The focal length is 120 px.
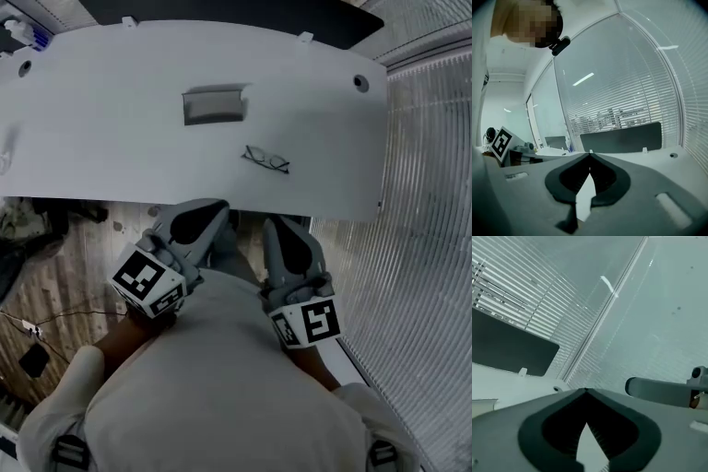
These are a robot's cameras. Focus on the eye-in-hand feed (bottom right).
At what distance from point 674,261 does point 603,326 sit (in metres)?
0.752

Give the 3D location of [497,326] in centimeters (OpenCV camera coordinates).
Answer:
(-39.0, -10.3, 40.9)

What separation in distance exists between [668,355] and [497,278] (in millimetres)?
900

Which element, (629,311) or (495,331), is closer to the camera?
(495,331)

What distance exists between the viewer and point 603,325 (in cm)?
85.4

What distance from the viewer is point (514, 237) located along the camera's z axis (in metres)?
0.286

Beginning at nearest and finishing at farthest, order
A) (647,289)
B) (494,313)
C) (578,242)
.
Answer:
1. (494,313)
2. (578,242)
3. (647,289)

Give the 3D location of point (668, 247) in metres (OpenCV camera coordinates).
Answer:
(0.676, -0.845, 0.619)

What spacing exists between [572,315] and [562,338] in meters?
0.164

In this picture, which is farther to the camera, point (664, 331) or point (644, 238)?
point (644, 238)

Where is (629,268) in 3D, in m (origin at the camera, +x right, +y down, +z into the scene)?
(0.342, -0.707, 0.801)

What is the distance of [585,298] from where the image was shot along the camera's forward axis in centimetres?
70.2

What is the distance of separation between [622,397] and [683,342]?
643 millimetres

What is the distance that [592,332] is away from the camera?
34.23 inches

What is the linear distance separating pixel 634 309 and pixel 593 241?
52.4cm

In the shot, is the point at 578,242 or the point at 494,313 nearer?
the point at 494,313

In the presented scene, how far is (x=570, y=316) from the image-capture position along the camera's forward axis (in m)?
0.697

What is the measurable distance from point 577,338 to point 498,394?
574 mm

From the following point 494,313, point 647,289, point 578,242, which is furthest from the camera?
point 647,289

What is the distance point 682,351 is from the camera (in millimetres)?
525

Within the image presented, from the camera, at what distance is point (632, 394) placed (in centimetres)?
13.9

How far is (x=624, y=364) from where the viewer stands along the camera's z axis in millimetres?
707

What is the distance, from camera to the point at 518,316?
496 millimetres
